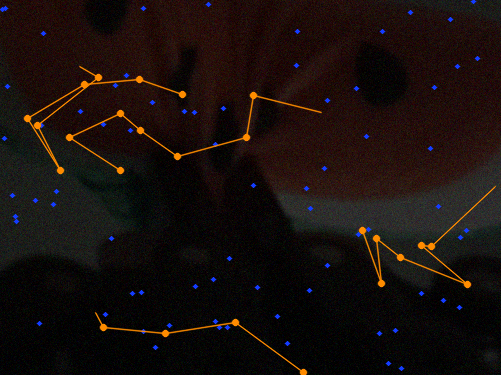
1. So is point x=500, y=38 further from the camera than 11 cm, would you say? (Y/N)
Y.
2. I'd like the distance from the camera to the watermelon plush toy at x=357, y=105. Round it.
17 cm.
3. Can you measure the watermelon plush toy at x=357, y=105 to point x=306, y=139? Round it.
1 cm.
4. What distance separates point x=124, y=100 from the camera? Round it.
16 cm.
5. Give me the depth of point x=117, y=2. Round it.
16 cm.
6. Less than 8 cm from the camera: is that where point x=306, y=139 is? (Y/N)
N.
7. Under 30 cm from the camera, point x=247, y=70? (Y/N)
Y.
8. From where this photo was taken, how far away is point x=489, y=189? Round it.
17 cm.
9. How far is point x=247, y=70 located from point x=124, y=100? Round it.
2 cm.
